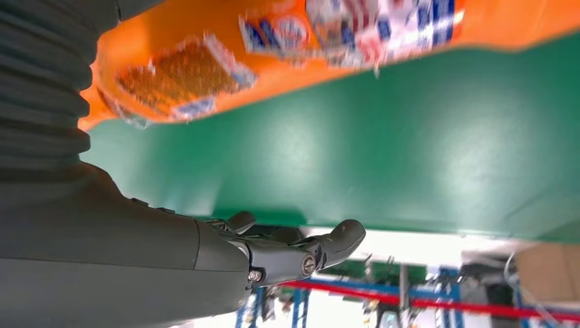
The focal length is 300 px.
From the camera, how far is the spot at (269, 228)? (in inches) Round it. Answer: Around 27 in.
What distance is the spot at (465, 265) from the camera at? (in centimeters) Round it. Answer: Somewhere near 84 cm.
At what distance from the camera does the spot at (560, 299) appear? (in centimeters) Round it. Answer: About 53 cm.
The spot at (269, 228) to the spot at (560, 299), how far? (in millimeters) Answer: Around 570 mm.
